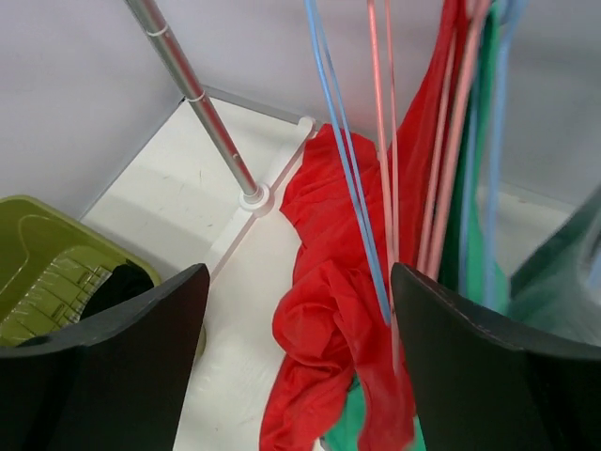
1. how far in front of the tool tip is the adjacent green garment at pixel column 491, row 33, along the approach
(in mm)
about 208 mm
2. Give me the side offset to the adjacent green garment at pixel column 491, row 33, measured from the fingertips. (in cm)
14.5 cm to the right
